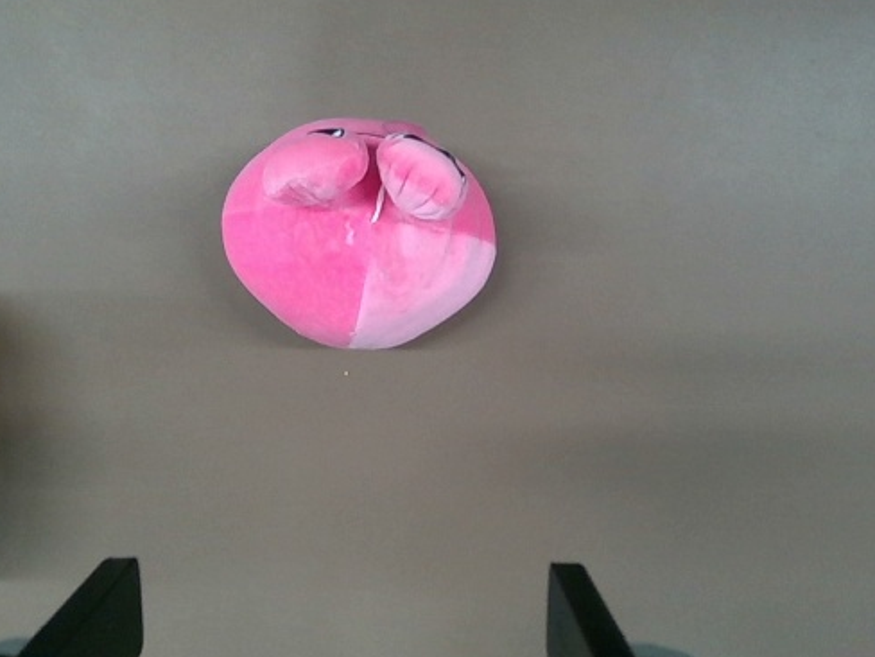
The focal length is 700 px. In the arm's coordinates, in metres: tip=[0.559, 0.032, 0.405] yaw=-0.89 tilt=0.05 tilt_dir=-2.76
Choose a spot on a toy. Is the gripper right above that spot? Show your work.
Toy: at (361, 237)
Where the gripper would land: (382, 342)
Offset right in the image ≈ -0.010 m
Offset up in the image ≈ 0.071 m
Image right, in the arm's axes = (cos(yaw), sin(yaw)) = (cos(-0.89), sin(-0.89)) = (0.629, -0.777)
Image up, in the arm's axes = (-sin(yaw), cos(yaw)) = (0.777, 0.629)
Move = offset right · image right + offset up · image up = -0.010 · (0.629, -0.777) + 0.071 · (0.777, 0.629) = (0.049, 0.052) m
Goal = tip + move = (0.559, 0.032) + (0.049, 0.052) = (0.608, 0.084) m
Length of the move = √(0.049² + 0.052²) = 0.071 m
Lined up (within 0.02 m)? 0.071 ≥ 0.02, so no
